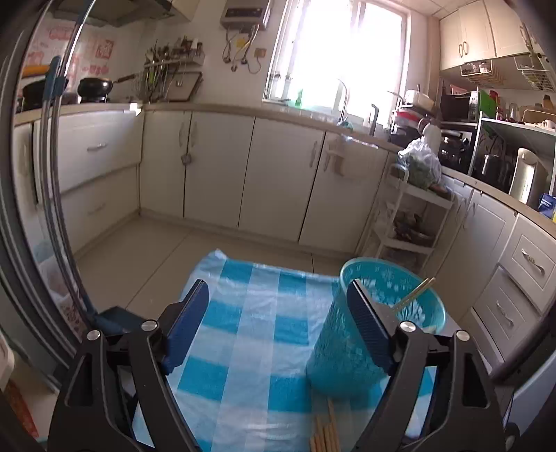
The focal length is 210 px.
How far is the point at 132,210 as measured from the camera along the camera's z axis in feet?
3.947

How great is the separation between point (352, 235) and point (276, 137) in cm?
71.0

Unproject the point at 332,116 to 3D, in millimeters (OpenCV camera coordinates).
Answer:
(422, -830, 1433)

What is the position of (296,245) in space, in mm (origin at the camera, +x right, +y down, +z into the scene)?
(124, 118, 1300)

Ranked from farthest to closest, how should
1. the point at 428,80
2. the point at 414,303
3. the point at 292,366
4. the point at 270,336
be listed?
the point at 428,80, the point at 270,336, the point at 292,366, the point at 414,303

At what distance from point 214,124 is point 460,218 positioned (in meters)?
1.374

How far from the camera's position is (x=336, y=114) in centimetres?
142.3

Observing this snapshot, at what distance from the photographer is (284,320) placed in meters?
0.328

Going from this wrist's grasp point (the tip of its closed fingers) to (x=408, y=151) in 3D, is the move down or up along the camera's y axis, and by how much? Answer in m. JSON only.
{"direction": "up", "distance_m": 0.398}

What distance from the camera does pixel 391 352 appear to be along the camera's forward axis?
0.062 meters

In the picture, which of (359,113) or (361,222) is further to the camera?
(359,113)

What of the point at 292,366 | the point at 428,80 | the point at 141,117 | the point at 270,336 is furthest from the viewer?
the point at 428,80

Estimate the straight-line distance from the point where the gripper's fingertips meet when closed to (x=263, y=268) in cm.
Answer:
30.4

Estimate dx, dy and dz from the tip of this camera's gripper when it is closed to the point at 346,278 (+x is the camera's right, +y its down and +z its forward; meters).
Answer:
(0.076, 0.021, 0.088)

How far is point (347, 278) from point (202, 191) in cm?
113.5

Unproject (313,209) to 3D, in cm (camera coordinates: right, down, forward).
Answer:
(20.7, -9.4, 118.3)

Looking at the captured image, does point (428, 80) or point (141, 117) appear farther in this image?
point (428, 80)

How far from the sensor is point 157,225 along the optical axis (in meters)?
1.262

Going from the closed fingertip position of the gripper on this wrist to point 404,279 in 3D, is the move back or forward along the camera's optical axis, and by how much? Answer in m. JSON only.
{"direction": "forward", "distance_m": 0.100}

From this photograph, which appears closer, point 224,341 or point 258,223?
point 224,341

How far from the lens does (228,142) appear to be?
3.492 ft

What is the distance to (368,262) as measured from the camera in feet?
0.788

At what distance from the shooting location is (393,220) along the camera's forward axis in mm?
974

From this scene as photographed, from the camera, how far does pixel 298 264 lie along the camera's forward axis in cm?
122.5

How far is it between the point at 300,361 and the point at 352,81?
181.6 cm

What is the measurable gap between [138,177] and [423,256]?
183.2cm

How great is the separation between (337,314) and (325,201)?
3.323ft
